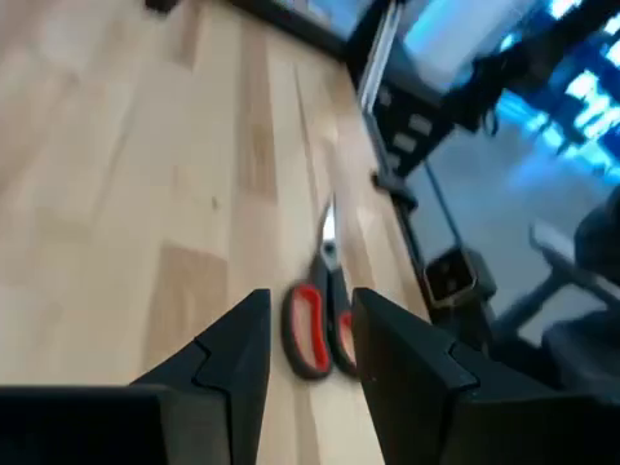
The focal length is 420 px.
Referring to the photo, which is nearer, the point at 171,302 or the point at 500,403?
the point at 500,403

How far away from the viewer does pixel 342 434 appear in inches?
9.73

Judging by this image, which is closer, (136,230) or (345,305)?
(136,230)

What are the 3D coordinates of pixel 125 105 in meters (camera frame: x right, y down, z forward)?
(-0.150, -0.104, 0.329)

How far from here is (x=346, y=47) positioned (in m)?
0.67

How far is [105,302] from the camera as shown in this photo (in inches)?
8.56

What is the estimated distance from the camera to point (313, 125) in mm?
485

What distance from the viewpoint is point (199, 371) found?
62mm

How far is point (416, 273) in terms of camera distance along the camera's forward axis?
15.64 inches

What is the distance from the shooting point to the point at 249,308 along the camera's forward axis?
0.296 feet

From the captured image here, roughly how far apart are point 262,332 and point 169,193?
23.7 centimetres

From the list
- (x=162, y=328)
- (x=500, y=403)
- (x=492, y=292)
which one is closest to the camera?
(x=500, y=403)

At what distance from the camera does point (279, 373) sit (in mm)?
250

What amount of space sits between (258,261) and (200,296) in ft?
0.19

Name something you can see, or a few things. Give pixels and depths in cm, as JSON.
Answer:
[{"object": "scissors", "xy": [311, 332], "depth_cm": 27.8}]

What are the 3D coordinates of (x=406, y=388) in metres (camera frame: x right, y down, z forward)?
(0.017, 0.027, 0.075)

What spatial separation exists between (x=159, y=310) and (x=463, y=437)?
0.20 m

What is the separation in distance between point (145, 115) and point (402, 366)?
0.32 metres
